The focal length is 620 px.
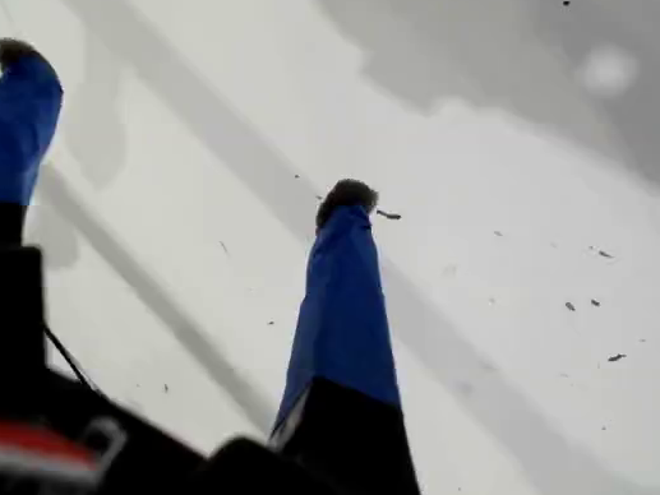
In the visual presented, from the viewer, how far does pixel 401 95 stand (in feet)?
0.72

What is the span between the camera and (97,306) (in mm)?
412

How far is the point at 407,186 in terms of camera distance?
0.24 m

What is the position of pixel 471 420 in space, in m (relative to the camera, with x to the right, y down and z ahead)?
(0.064, 0.079, 0.287)

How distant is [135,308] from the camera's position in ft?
1.27

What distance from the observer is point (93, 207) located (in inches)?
13.87

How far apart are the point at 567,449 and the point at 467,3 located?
0.608 ft

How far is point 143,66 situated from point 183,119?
0.090ft

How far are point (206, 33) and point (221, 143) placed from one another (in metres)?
0.05

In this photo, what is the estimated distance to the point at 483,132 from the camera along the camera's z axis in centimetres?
21.3

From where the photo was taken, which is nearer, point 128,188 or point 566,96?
point 566,96

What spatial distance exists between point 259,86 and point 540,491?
0.714 ft

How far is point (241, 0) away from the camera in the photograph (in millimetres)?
232

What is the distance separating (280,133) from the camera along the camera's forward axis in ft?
0.84

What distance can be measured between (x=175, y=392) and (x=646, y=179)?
324 millimetres

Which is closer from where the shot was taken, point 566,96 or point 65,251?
point 566,96

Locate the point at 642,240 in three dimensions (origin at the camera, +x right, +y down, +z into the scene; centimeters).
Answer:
(10.1, -0.2, 20.5)

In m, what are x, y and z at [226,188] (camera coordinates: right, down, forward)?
(-0.048, -0.028, 0.290)

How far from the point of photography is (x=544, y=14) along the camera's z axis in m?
0.18

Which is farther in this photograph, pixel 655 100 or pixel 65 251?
pixel 65 251

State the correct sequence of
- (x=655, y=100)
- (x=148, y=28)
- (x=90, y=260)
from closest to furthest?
(x=655, y=100) < (x=148, y=28) < (x=90, y=260)

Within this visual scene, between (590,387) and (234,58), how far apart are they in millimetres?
189

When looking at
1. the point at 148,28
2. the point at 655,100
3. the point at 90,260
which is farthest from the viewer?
the point at 90,260
